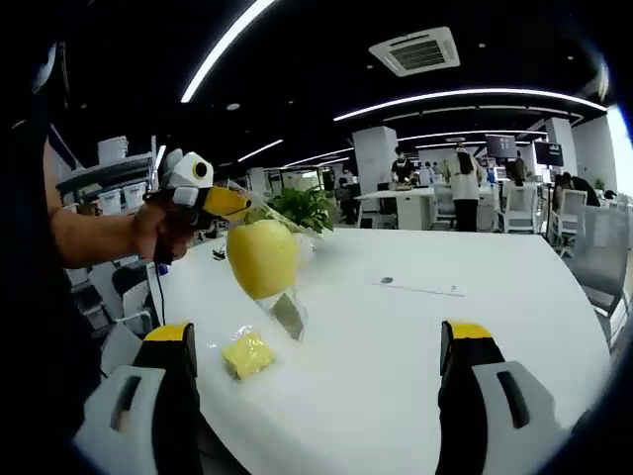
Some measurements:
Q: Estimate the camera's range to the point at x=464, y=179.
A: approximately 78 inches
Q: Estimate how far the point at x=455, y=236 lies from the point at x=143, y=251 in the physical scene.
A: approximately 44 inches
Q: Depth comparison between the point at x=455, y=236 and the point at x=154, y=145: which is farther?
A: the point at x=154, y=145
